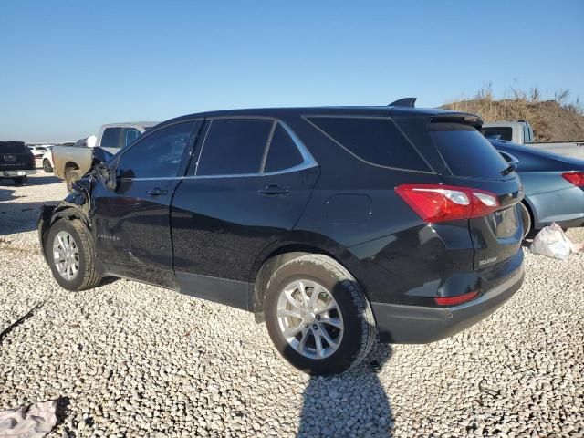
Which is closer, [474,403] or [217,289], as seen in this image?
[474,403]

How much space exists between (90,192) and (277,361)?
8.13 feet

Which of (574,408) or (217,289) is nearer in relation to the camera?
(574,408)

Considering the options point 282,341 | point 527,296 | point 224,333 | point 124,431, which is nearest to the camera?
point 124,431

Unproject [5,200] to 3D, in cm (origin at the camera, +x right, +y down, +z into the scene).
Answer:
(-791, -52, 1120)

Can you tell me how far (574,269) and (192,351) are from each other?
14.5 ft

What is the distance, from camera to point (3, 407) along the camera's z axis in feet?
7.75

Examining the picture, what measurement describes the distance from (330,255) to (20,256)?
4925mm

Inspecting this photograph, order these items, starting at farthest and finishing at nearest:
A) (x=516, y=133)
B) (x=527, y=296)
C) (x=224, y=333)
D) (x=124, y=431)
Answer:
1. (x=516, y=133)
2. (x=527, y=296)
3. (x=224, y=333)
4. (x=124, y=431)

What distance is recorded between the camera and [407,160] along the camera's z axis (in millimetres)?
2369

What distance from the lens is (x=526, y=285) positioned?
426cm

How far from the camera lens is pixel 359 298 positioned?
2.41 metres

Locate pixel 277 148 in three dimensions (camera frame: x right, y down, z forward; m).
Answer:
(-0.10, -0.49, 2.81)

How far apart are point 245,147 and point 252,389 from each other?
165cm

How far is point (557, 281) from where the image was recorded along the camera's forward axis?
4363 millimetres

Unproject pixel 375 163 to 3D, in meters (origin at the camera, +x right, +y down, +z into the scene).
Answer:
(0.50, -0.33, 2.43)

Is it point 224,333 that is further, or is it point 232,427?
point 224,333

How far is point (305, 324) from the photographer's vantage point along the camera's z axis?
2.66 m

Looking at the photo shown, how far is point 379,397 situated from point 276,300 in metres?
0.87

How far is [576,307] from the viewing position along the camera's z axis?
368 centimetres

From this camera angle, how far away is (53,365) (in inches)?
111

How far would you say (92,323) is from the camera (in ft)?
11.3

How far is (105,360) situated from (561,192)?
5.48 metres
